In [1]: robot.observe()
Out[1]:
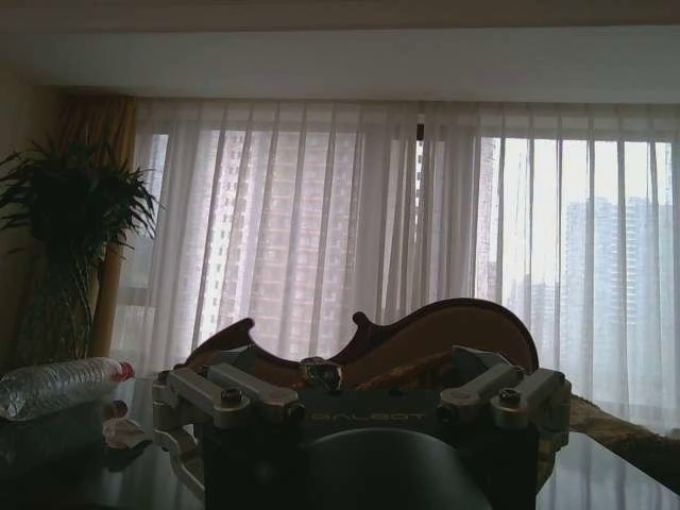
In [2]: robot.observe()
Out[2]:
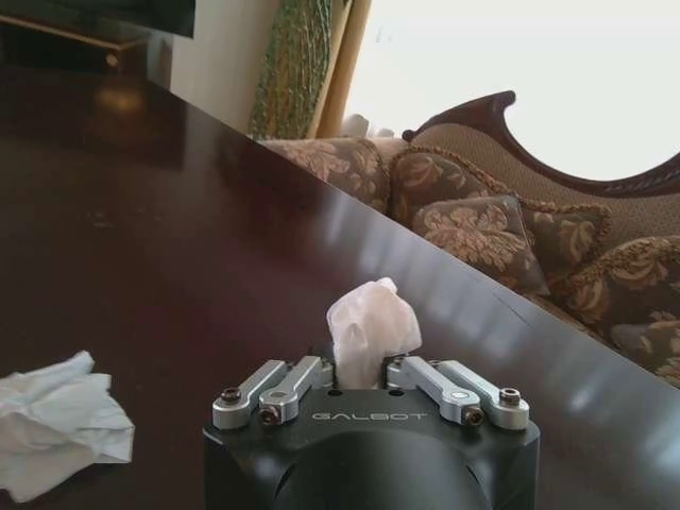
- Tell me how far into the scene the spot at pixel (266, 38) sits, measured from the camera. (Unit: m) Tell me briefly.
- 2.62 m or so.
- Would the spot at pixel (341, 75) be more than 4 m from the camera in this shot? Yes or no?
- No
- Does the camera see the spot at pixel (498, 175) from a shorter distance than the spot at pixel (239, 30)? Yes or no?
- Yes
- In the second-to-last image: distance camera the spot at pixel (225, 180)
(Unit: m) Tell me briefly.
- Its depth is about 2.80 m.
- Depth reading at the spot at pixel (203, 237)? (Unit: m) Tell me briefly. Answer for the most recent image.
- Roughly 0.31 m.
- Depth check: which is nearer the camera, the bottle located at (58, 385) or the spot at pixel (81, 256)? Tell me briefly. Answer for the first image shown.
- Going with the bottle located at (58, 385).
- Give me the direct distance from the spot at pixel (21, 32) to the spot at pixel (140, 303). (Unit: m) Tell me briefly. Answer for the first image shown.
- Approximately 1.64 m.
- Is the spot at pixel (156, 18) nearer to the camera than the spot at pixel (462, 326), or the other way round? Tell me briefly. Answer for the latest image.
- Closer: the spot at pixel (462, 326)
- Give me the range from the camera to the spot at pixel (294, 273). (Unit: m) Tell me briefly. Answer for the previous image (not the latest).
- It's about 2.65 m away.
